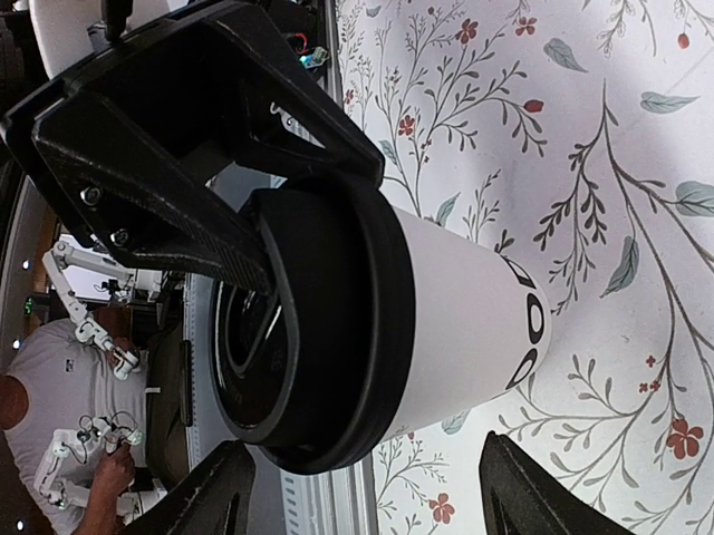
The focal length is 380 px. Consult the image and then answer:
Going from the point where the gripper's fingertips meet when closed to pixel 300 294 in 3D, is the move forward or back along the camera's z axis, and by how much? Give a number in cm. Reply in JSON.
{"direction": "back", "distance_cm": 2.1}

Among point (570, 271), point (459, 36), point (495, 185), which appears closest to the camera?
point (570, 271)

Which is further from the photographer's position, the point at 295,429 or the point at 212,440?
the point at 212,440

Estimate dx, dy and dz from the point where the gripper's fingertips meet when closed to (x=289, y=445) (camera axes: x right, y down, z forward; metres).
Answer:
(-0.019, -0.007, -0.007)

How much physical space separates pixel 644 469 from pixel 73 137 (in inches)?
8.50

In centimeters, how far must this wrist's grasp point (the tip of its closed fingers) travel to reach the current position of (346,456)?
1.7

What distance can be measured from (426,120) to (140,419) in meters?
1.047

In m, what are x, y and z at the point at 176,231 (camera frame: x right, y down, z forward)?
(-0.058, -0.011, 0.111)

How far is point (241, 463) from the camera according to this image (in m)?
0.088

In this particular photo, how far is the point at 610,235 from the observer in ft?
0.433

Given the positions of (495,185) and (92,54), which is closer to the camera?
(92,54)

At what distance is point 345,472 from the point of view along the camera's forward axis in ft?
0.811

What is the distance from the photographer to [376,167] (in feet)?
0.342

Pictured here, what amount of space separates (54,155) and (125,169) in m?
0.025

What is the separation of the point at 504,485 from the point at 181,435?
0.847 m

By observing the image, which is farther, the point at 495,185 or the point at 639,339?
the point at 495,185

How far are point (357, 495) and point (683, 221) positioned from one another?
0.250m

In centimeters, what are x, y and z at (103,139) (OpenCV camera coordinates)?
(-6.4, -3.1, 7.7)

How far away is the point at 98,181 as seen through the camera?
0.264ft

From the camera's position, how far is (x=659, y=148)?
0.378 ft

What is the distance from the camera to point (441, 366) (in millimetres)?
87

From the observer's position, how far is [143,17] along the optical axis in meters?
0.106

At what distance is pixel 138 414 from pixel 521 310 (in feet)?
3.543

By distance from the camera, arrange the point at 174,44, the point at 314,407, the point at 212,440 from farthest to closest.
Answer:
the point at 212,440 → the point at 174,44 → the point at 314,407

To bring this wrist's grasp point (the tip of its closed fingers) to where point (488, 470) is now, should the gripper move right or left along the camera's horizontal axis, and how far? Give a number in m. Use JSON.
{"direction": "right", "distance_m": 0.033}

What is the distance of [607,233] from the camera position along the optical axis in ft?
0.437

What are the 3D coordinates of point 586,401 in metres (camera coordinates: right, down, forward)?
(0.093, 0.056, 0.130)
